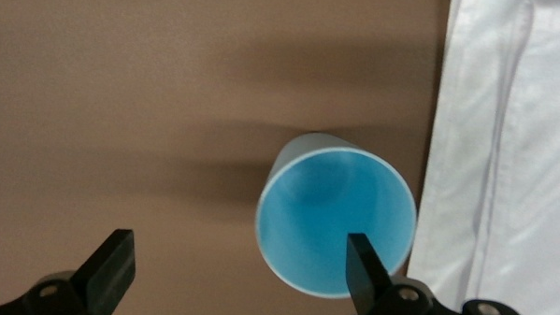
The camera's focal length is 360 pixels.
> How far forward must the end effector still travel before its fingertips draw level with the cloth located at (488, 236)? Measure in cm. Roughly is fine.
About 9 cm.
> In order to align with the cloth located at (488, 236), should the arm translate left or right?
Right.
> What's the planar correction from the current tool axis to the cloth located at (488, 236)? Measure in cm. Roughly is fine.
Right 17 cm and down 3 cm.
